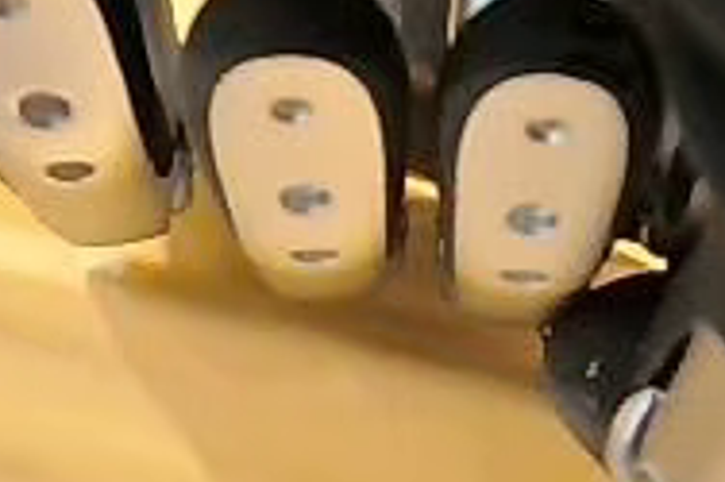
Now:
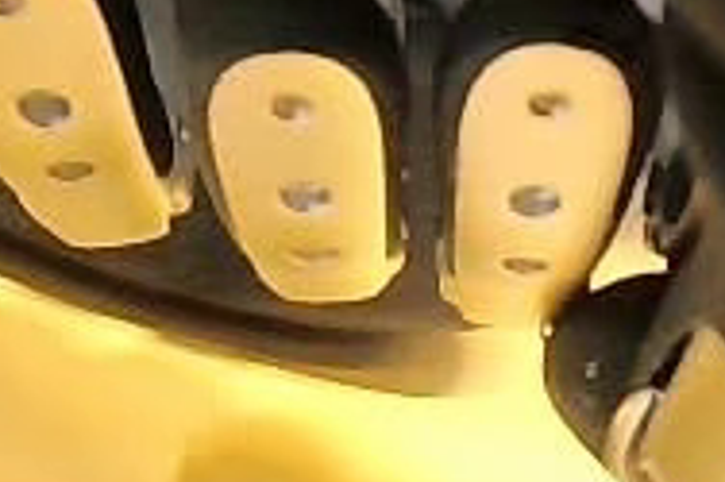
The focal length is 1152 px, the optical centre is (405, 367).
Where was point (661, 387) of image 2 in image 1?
on the gripper
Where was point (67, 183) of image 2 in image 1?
on the gripper
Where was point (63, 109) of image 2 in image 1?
on the gripper
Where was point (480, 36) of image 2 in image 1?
on the gripper
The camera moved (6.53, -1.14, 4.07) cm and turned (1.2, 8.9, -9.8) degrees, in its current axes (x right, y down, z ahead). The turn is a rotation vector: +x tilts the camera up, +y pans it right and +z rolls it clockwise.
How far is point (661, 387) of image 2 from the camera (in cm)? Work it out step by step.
Match in image 1: it moves with the camera, so can't triangulate
Estimated depth ≈ 9.9 cm
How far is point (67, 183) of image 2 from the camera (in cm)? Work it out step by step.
Match in image 1: it moves with the camera, so can't triangulate
Estimated depth ≈ 11.7 cm
